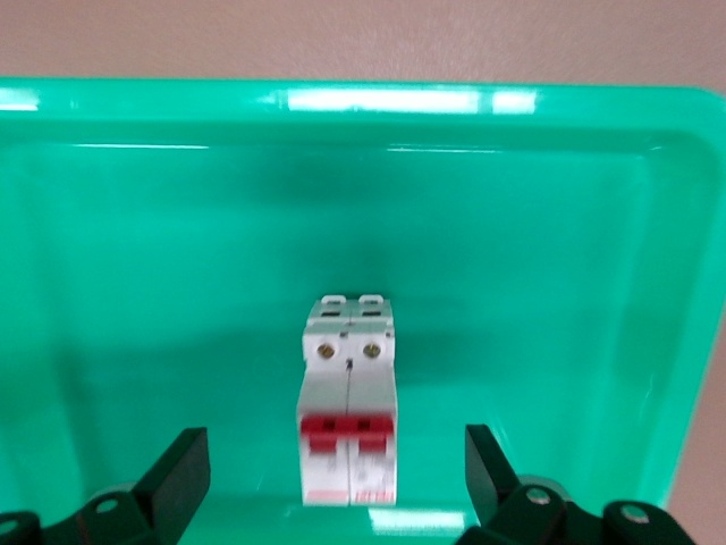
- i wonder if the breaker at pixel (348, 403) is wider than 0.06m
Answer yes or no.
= no
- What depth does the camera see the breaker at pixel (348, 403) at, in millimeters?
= 156
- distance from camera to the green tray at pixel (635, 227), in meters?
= 0.195
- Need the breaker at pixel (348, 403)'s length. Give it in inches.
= 3.3
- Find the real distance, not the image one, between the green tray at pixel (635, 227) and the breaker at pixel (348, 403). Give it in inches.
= 5.9
